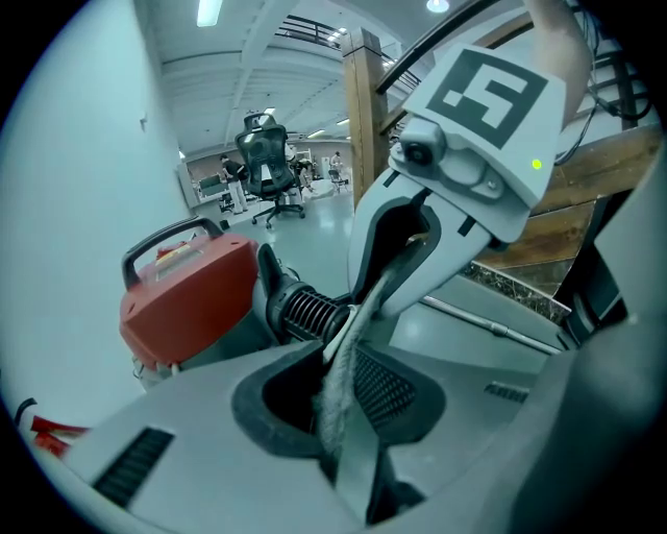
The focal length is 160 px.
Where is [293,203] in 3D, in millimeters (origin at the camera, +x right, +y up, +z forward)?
(-562, 859, 2065)

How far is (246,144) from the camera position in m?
1.199

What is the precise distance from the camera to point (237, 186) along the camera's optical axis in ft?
12.438

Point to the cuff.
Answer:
(340, 394)

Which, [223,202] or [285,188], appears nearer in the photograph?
[285,188]

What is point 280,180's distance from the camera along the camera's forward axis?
1.511 meters

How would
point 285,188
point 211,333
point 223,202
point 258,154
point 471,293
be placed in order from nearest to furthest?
point 211,333
point 471,293
point 258,154
point 285,188
point 223,202

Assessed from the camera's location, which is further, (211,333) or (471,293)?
(471,293)

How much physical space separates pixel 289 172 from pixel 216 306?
1803 mm

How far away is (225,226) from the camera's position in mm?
1872

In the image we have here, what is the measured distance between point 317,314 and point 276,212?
197.5 centimetres

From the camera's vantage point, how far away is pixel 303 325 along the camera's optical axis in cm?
13.4

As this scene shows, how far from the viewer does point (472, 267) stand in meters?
0.650

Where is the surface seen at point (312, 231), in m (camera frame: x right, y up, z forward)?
(-0.201, 0.321, 1.423)

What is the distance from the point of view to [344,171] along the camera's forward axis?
472.0 centimetres

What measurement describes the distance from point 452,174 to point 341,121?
6240 mm

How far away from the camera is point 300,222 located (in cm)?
168.9

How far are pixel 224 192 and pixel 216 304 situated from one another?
5.244 meters
